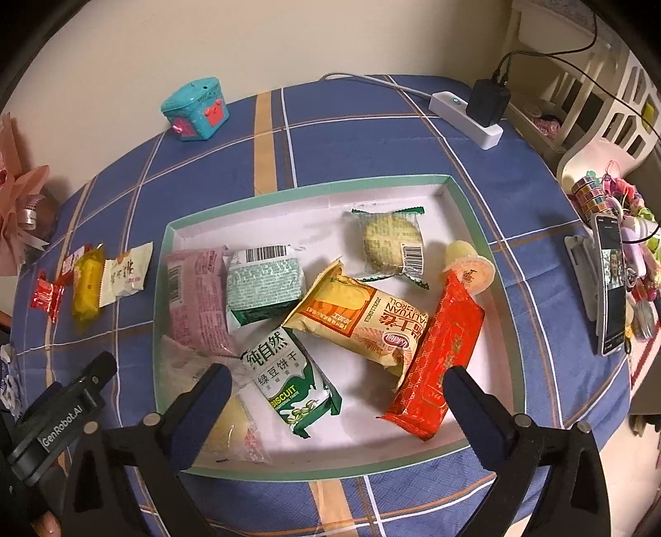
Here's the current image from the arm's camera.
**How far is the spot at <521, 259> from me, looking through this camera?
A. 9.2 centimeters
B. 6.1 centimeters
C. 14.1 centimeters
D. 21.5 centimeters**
D.

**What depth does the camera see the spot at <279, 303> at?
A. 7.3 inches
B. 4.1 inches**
A.

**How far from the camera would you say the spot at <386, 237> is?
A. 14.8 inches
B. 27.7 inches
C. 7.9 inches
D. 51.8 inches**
C.

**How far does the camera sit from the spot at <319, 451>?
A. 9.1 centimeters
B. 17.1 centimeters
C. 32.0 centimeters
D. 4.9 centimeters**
B.

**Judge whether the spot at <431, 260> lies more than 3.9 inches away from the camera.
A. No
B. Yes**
B.

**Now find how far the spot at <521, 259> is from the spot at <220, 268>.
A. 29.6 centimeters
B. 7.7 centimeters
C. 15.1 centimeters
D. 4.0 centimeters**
A.

